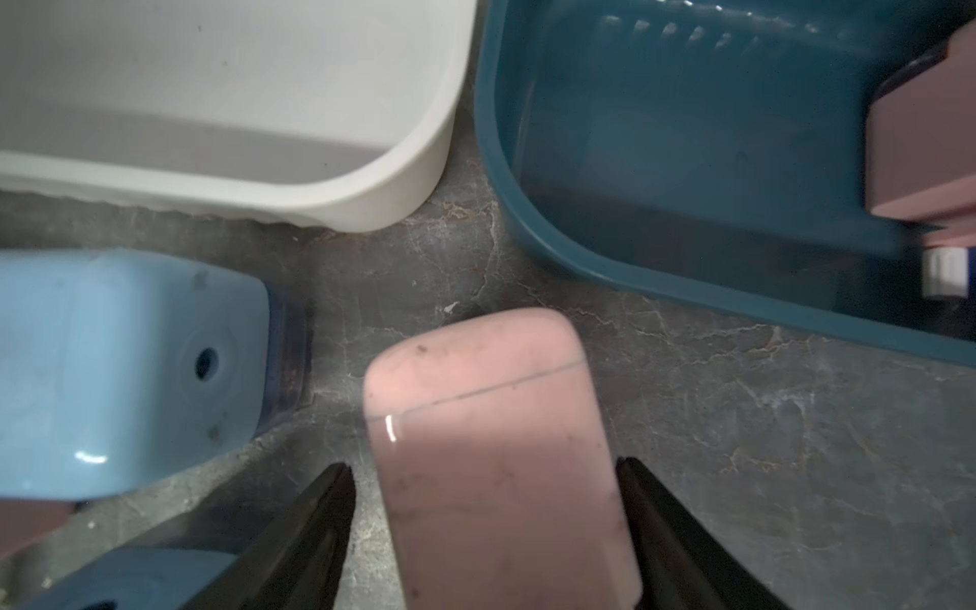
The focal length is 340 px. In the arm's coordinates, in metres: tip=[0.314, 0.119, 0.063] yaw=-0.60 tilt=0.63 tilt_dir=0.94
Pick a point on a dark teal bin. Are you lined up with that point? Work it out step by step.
Dark teal bin: at (669, 121)
Where the gripper would land if lowered straight down: (482, 490)
Error right in the picture ≈ 0.091 m
Error up in the picture ≈ 0.140 m
Picture right, in the arm's axes = (cos(yaw), sin(yaw)) = (cos(-0.60), sin(-0.60)) = (0.825, -0.565)
Picture up, in the arm's axes = (-sin(yaw), cos(yaw)) = (0.565, 0.825)
Move = error right × picture right + error up × picture up = 0.091 × (0.825, -0.565) + 0.140 × (0.565, 0.825) = (0.154, 0.064) m
Goal = tip + move = (0.314, 0.119) + (0.154, 0.064) = (0.468, 0.183) m
Length of the move = √(0.154² + 0.064²) = 0.167 m
Lined up (within 0.02 m)? 0.167 ≥ 0.02, so no
